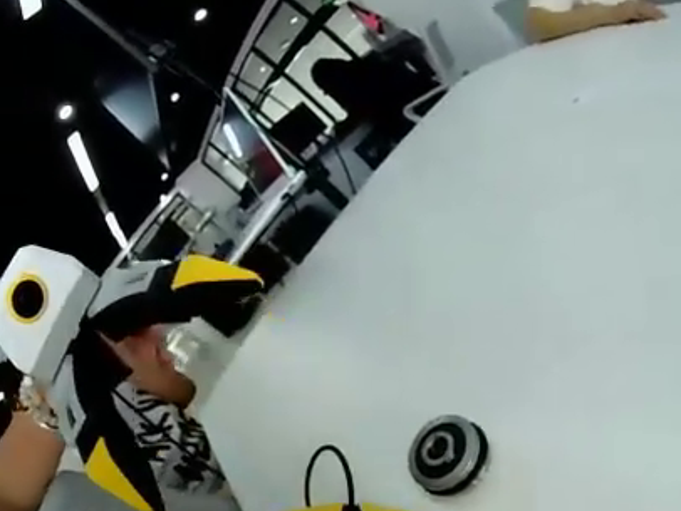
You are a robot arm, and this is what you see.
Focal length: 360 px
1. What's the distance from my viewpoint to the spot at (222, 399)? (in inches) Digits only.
19.2
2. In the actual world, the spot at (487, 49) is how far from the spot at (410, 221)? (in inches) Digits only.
73.5
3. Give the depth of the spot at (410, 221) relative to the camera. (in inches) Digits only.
17.4
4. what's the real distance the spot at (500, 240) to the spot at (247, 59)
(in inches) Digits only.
164.5
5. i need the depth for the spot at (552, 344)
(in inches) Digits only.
6.8
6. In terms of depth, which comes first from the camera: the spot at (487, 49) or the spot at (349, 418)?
spot at (349, 418)
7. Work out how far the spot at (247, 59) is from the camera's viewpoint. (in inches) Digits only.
140.4
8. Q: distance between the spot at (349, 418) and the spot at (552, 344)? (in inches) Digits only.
6.3
